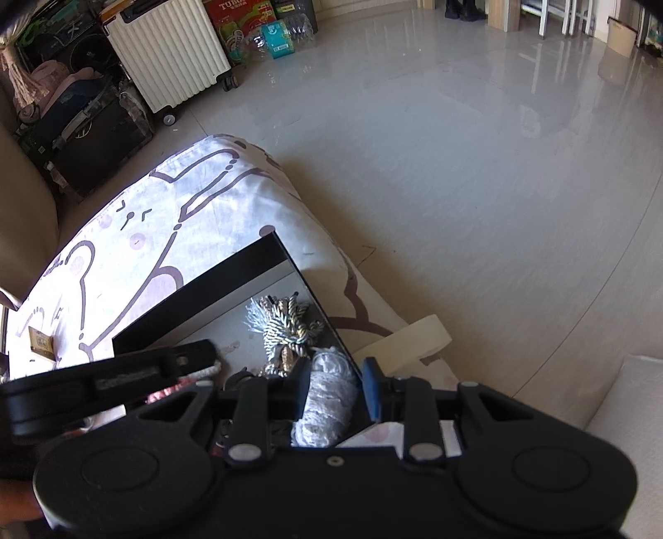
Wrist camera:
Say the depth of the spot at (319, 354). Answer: 0.235 meters from the camera.
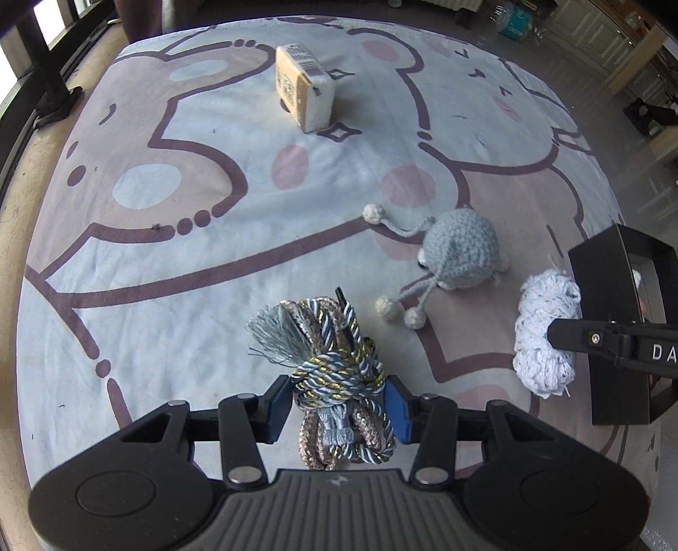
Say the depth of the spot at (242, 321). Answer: 0.191 meters from the camera.
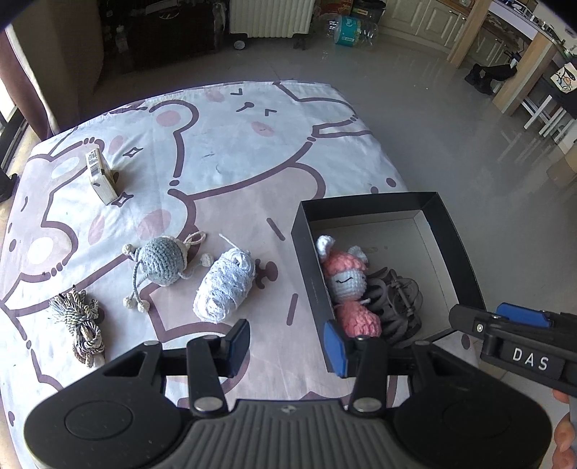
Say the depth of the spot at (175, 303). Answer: 0.283 meters from the camera.
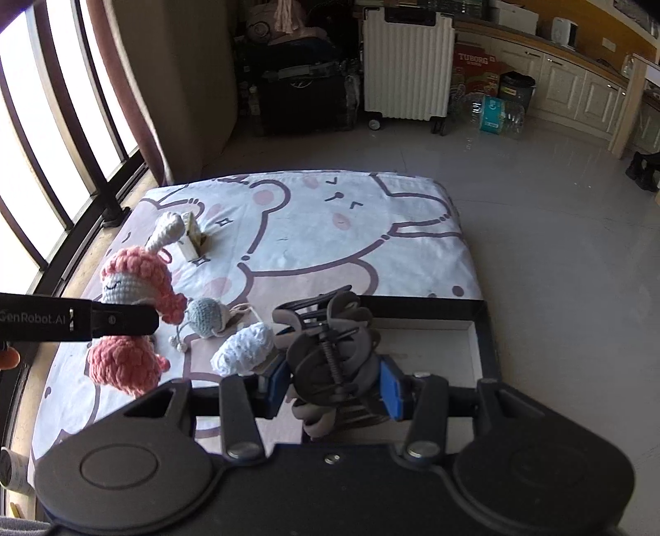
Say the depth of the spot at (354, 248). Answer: 0.482 meters from the camera.
